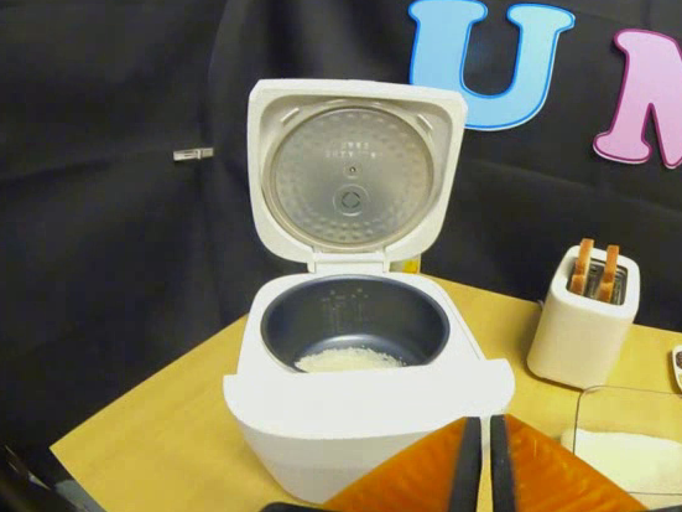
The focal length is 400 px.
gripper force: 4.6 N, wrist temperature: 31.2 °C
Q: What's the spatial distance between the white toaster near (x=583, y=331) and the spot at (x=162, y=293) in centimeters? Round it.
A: I'd say 94 centimeters.
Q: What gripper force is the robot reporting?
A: The gripper force is 4.6 N.
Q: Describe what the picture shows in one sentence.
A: A white rice cooker with its lid up and some rice inside stands on a yellowish wooden table, with a small white toaster to its right, colourful letters on a black cloth behind, and orange gripper fingers at the bottom edge.
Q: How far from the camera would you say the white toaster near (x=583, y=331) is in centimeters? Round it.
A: The depth is 42 centimeters.
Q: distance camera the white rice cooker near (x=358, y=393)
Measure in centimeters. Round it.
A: Around 26 centimeters.
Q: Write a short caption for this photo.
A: An open white rice cooker sits on a table in front of a black curtain.
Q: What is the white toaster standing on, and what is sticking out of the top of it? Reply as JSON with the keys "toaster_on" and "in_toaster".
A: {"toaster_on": "table", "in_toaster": "two slices of bread"}
